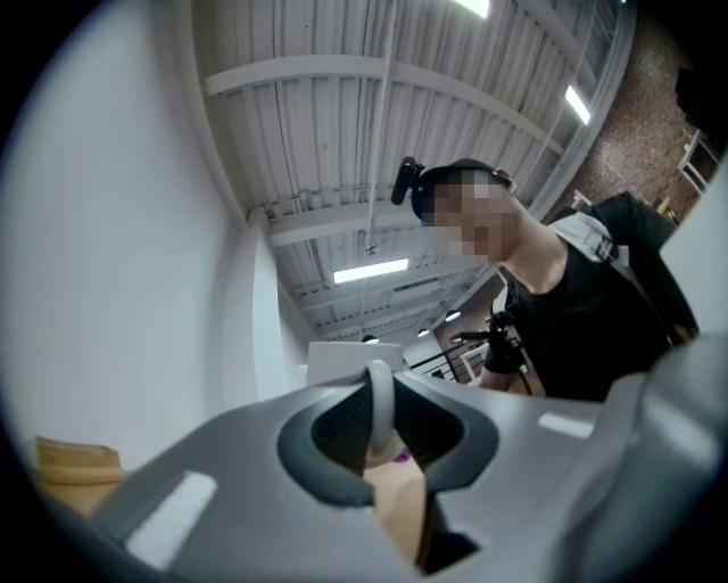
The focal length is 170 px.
* **depth to the surface at (x=249, y=331):** 0.912 meters.
* **the surface at (x=344, y=311) depth:** 4.322 meters.
* **the surface at (x=231, y=175) distance from viewpoint:** 1.038 meters.
* **spatial distance the surface at (x=276, y=377) to the surface at (x=429, y=255):** 3.437 meters.
* **the surface at (x=288, y=293) depth value:** 2.569 meters.
